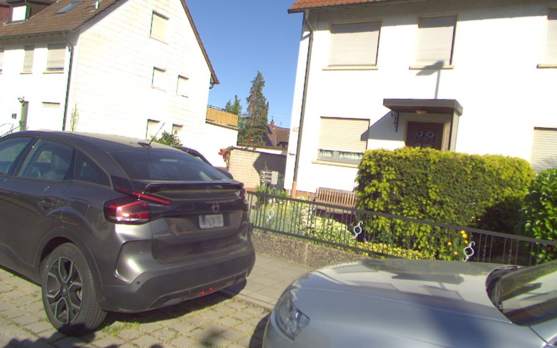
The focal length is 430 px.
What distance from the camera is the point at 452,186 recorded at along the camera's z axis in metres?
6.45

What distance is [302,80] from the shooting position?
13.3m

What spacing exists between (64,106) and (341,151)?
1377 centimetres

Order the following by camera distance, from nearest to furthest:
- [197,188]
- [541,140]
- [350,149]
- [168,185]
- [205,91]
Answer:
1. [168,185]
2. [197,188]
3. [541,140]
4. [350,149]
5. [205,91]

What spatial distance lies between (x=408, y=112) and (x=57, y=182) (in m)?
9.57

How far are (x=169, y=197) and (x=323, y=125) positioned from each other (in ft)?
32.7

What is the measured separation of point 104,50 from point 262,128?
27.5 m

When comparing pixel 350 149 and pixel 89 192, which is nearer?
pixel 89 192

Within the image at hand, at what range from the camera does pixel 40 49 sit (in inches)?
823

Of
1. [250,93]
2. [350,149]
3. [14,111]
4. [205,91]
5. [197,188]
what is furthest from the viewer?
[250,93]

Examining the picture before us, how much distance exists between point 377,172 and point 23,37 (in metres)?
20.3

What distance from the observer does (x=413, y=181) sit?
21.9 feet

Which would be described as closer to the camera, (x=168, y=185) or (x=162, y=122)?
(x=168, y=185)

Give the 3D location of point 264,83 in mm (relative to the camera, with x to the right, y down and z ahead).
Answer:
(-1470, -9735, 47962)

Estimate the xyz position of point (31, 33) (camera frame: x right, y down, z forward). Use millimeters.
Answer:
(-11779, -6438, 20627)

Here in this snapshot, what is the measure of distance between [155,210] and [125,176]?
1.21ft

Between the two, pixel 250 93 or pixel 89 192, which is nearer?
pixel 89 192

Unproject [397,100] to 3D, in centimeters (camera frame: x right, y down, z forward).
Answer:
(292, -172, 1054)

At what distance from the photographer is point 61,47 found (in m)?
20.2

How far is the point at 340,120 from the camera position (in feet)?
41.4

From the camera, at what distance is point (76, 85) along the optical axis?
19.4 metres

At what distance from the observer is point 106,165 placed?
347 centimetres

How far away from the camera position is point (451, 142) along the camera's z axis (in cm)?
1025
